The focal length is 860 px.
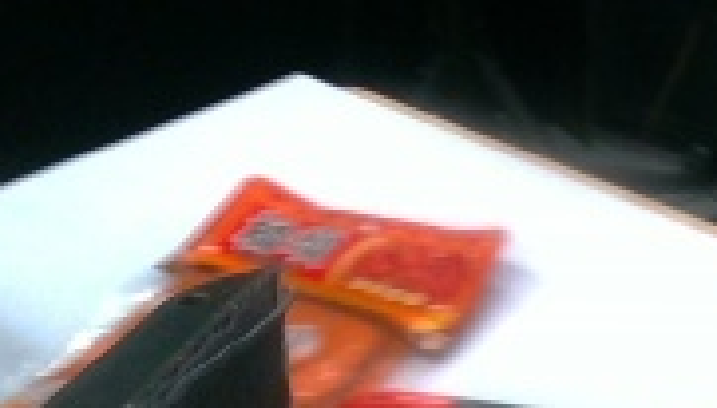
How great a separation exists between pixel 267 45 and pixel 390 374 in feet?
3.970

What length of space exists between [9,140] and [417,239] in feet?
3.152

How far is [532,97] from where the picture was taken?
167.9 cm

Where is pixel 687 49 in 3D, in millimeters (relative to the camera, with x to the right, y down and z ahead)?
(602, -287, 1527)

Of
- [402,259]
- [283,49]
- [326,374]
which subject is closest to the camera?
[326,374]

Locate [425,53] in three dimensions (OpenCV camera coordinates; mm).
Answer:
(139, -293, 1727)

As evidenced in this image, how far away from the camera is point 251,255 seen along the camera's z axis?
51.4 centimetres

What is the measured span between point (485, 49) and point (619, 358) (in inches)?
52.78

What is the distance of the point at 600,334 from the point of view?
16.32 inches

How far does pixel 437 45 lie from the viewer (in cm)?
168.8

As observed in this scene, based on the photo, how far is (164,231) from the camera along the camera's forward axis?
569 mm

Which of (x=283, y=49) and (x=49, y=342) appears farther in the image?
(x=283, y=49)

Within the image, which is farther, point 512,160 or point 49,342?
point 512,160

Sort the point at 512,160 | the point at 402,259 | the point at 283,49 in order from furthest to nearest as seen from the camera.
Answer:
the point at 283,49, the point at 512,160, the point at 402,259

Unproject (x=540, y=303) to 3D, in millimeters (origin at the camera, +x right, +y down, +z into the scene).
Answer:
(96, 52, 446)

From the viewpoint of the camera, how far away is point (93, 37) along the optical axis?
134.0cm

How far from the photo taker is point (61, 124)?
134.6 centimetres

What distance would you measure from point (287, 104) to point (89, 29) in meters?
0.709

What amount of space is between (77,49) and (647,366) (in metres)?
1.112

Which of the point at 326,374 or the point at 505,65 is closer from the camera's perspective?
the point at 326,374

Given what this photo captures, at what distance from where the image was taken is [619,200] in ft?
1.722

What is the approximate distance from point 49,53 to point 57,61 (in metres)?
0.014

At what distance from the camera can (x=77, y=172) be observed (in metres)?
0.655
